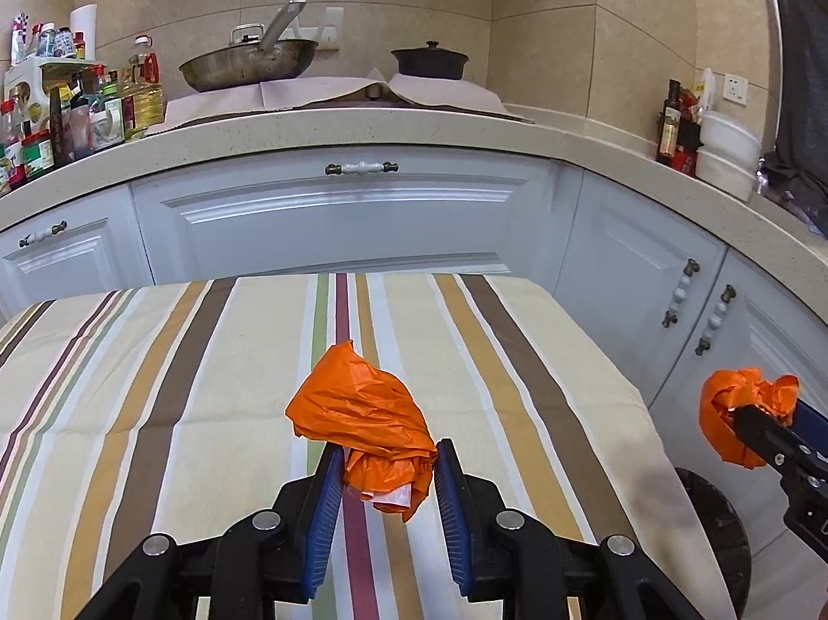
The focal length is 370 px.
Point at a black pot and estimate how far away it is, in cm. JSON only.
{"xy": [430, 60], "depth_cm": 62.8}
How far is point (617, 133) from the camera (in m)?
0.629
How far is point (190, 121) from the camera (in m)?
0.437
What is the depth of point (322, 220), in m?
0.576
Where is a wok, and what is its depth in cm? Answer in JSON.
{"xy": [257, 58], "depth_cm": 48.6}
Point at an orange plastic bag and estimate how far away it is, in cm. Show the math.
Pixel: (351, 404)
Opposite edges: (306, 378), (431, 479)
Span in pixels = √((431 − 306)² + (479 − 378)²) = 161 px
True span ≈ 5.2 cm
Depth = focal length × true span ÷ span in pixels = 370 × 5.2 ÷ 161 = 12.0 cm
